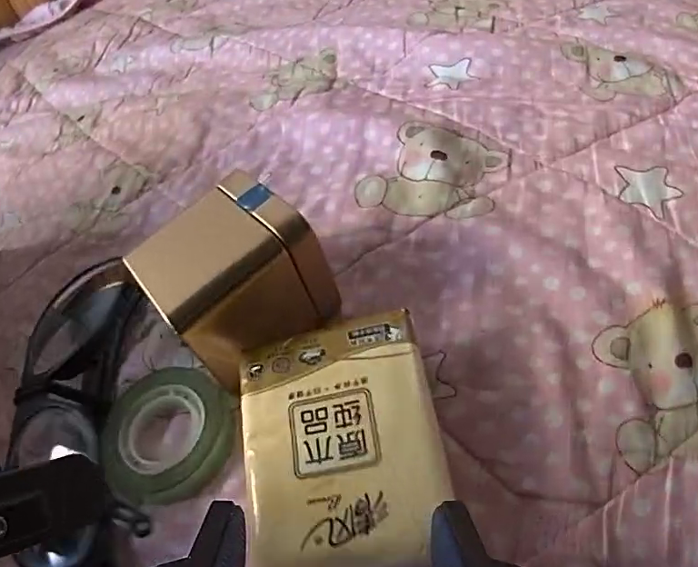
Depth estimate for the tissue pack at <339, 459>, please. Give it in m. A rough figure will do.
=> Estimated at 0.14 m.
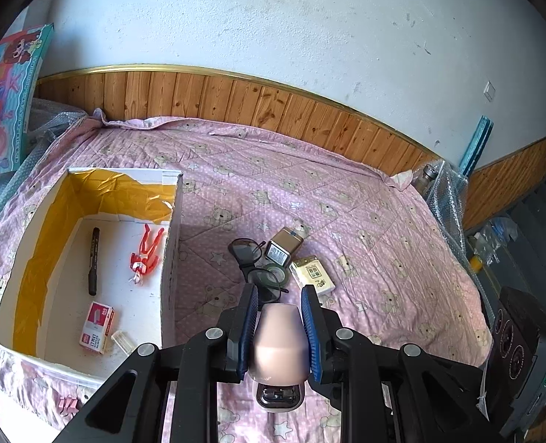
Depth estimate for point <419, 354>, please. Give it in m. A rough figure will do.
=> Estimated at 0.06 m.
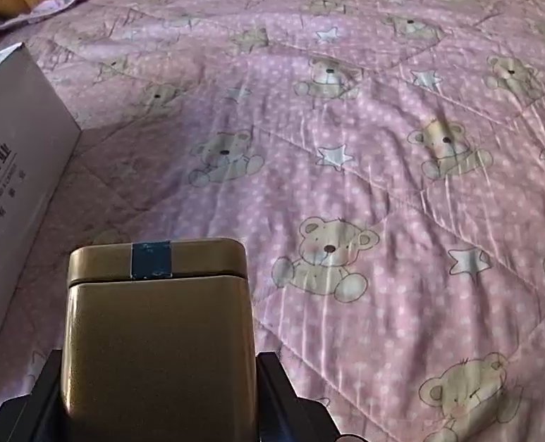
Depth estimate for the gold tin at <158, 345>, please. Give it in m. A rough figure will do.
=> Estimated at 0.09 m.
